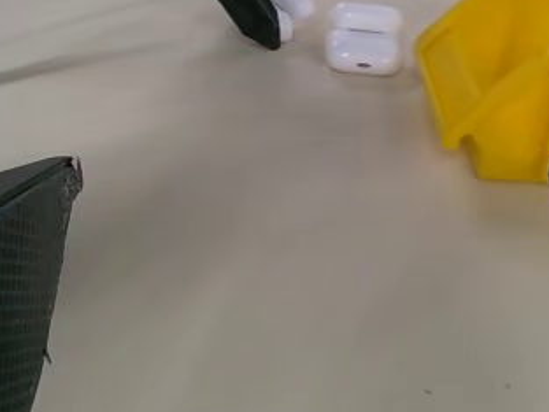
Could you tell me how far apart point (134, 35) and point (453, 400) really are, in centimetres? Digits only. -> 33.0
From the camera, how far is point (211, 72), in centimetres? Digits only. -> 43.0
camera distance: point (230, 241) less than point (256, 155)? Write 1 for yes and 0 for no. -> 1
